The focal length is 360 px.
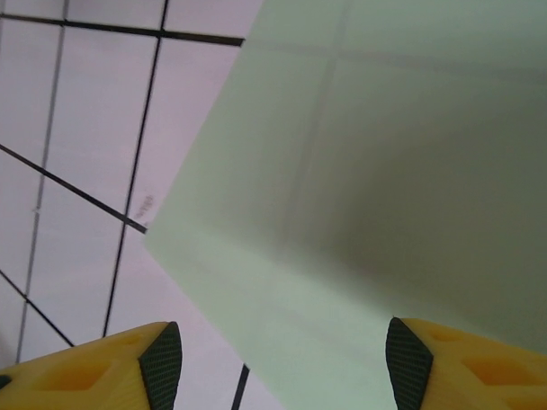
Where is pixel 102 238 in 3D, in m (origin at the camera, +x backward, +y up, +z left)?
(-0.213, -0.020, 0.103)

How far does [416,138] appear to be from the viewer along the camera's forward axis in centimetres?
11.4

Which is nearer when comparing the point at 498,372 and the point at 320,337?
the point at 498,372

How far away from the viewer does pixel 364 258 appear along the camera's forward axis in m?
0.124

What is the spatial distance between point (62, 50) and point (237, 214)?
182 millimetres

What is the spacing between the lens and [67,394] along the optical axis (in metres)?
0.060

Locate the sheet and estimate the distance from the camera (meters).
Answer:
[393,167], 0.118 meters

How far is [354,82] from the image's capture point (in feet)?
0.410

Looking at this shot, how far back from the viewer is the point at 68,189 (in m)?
0.233

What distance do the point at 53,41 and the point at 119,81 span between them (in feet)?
0.278

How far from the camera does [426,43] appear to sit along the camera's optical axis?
0.112 meters

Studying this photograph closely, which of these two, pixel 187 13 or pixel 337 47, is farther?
pixel 187 13

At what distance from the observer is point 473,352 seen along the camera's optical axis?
0.070m

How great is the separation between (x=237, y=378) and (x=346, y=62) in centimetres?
13.9

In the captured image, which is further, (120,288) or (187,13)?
(120,288)

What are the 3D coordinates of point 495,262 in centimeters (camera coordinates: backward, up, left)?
(-10.3, -1.7, -6.5)

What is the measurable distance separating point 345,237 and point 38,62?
25.8 centimetres

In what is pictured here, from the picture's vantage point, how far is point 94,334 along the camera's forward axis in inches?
8.68
